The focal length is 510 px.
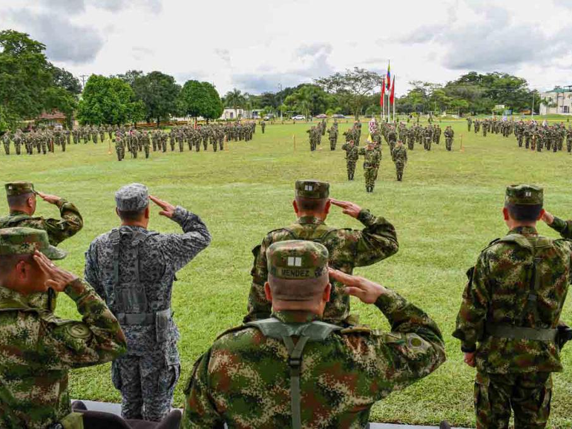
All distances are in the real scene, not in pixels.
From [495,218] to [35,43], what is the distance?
49320 millimetres

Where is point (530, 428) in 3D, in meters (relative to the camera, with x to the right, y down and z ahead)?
(1.39, 1.22, 2.95)

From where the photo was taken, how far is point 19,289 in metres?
2.08

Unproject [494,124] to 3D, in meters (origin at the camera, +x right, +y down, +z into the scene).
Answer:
(17.81, -7.68, 44.31)

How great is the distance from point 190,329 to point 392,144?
20.4 metres

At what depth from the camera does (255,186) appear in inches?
607

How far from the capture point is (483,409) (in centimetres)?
305

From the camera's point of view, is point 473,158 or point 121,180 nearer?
point 121,180

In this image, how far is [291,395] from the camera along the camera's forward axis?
167 centimetres

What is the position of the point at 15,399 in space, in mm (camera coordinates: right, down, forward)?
(-1096, 748, 2047)

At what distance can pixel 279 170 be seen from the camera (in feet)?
63.0

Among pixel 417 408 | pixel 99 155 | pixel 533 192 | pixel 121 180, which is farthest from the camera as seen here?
pixel 99 155

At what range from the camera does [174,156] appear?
2557cm

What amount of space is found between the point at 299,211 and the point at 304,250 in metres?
1.46

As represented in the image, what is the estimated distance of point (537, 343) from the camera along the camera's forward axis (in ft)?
9.46

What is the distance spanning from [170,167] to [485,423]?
19.0 metres

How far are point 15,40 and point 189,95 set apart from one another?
32.4 metres

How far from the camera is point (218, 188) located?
49.8 feet

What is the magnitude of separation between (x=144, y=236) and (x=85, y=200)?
36.2 feet

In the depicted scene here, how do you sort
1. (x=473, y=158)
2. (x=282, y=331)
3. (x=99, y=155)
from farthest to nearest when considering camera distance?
1. (x=99, y=155)
2. (x=473, y=158)
3. (x=282, y=331)

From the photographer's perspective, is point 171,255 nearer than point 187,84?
Yes

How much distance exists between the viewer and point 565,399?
4.07 metres

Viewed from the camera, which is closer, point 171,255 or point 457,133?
point 171,255
